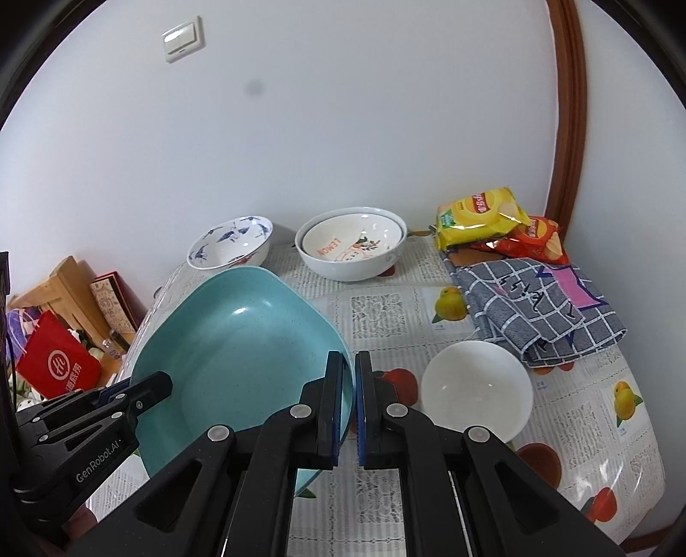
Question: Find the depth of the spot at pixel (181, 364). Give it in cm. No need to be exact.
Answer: 15 cm.

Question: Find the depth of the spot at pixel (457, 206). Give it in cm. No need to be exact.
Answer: 46 cm.

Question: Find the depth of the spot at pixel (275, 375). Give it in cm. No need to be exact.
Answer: 14 cm.

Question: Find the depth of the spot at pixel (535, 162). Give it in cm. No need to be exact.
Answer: 45 cm.

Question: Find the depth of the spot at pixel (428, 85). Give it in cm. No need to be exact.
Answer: 37 cm.

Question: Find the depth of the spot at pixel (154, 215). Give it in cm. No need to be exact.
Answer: 51 cm.

